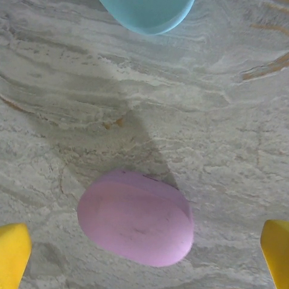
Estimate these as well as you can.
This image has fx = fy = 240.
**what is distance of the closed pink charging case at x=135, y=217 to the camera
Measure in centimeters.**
That's 11.2 centimeters.

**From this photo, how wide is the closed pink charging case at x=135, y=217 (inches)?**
roughly 2.3 inches

